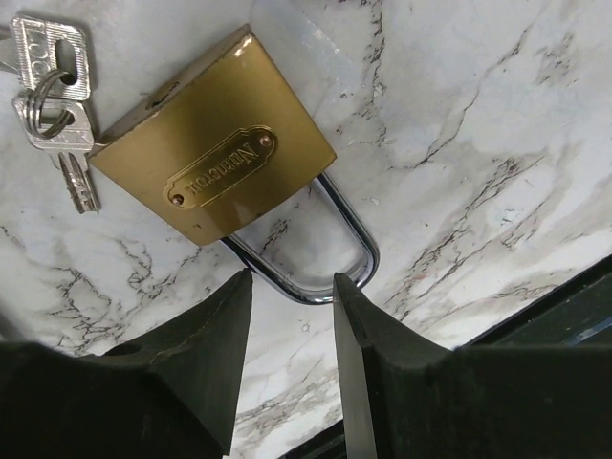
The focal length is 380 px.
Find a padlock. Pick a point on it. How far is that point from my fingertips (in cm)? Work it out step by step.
Where the fingertips would meet: at (292, 281), depth ≈ 14.9 cm
Padlock: at (224, 142), depth ≈ 10.3 cm
Ahead = object depth − fingertip depth = 10.3 − 14.9 = -4.6 cm
Right of the fingertips ≈ -1.7 cm
Down from the fingertips ≈ -4.4 cm
Total distance = √(ahead² + right² + down²) = √((-4.6)² + (-1.7)² + (-4.4)²) = 6.6 cm
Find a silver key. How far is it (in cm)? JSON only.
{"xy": [69, 148], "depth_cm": 10.8}
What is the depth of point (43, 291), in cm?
14.5
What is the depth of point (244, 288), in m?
0.128
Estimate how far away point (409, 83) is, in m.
0.118
